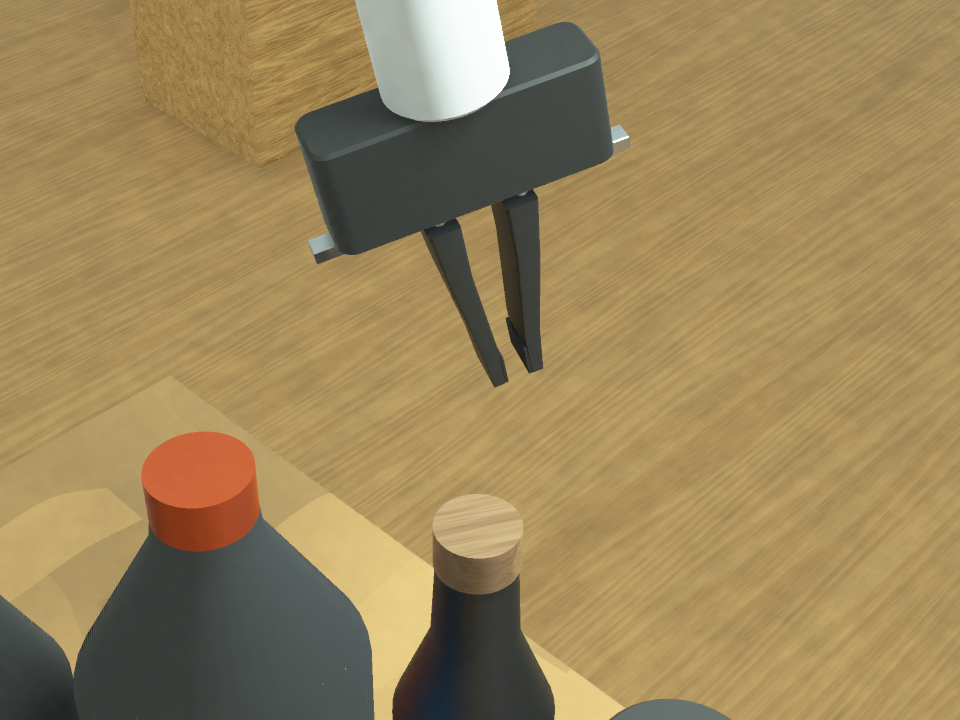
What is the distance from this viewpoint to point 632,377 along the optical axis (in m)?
2.163

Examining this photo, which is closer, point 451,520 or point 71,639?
point 451,520

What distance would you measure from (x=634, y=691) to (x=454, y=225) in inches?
48.36

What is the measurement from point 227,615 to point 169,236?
2.061m

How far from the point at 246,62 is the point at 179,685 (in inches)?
84.05

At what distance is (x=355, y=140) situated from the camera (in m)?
0.550

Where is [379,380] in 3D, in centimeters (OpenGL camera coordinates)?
(-14.1, -2.9, -214.8)

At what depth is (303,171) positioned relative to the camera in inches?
101.22

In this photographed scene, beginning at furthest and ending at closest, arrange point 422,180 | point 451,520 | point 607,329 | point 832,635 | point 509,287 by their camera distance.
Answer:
point 607,329 → point 832,635 → point 509,287 → point 422,180 → point 451,520

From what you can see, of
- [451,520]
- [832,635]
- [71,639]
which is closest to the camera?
[451,520]

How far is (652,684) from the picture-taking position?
173.7 centimetres

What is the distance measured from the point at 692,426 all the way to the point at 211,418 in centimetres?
127.1

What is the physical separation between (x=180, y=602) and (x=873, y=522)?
5.397ft

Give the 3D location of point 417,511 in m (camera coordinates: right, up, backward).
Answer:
(-0.079, -0.192, -1.946)

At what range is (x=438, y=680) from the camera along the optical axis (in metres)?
0.533

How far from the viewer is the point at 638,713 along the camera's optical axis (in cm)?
59.3

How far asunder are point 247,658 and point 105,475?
46.1cm

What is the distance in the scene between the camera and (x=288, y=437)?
205.1 cm

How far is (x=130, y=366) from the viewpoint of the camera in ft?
7.092

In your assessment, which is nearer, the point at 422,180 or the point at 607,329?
the point at 422,180

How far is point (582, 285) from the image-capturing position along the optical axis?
7.652ft

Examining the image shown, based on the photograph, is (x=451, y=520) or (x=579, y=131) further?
(x=579, y=131)

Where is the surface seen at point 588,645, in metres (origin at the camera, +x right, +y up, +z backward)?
(0.126, -0.332, -1.780)
